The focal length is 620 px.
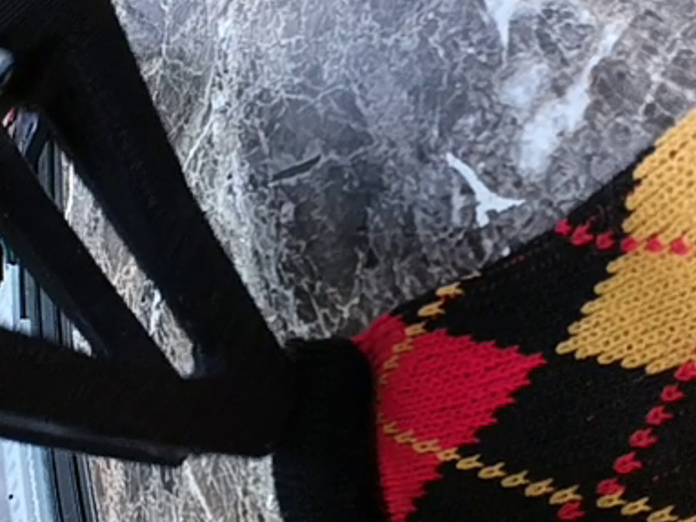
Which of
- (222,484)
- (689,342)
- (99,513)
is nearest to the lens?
(689,342)

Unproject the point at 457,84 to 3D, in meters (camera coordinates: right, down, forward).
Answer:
(0.019, -0.030, 0.102)

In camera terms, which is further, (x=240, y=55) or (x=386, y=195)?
(x=240, y=55)

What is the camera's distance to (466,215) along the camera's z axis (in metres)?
0.10

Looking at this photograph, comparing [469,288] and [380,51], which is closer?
[469,288]

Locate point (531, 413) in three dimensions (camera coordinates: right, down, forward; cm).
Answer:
(2.3, 1.9, 7.5)

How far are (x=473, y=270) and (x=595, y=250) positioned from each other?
2.6cm

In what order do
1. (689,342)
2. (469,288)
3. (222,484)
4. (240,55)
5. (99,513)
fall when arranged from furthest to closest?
(99,513)
(240,55)
(222,484)
(469,288)
(689,342)

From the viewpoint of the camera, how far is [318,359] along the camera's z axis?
0.326ft

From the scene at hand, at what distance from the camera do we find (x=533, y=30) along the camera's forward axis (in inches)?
3.60

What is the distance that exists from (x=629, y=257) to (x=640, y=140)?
0.062 ft

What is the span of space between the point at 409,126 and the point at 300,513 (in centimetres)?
6.9

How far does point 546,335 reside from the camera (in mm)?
76

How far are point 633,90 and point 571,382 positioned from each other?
0.04 metres

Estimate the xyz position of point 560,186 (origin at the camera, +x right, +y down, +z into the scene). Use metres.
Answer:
(0.030, -0.011, 0.085)

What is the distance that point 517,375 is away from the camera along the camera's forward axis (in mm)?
78

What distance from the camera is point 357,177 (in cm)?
11.8

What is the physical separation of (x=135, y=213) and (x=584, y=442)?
6.5 centimetres

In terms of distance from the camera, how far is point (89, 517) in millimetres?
201

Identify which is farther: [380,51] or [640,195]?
[380,51]

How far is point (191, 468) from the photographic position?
0.492 ft

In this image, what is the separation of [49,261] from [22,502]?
0.22 meters

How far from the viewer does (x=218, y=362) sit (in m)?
0.09
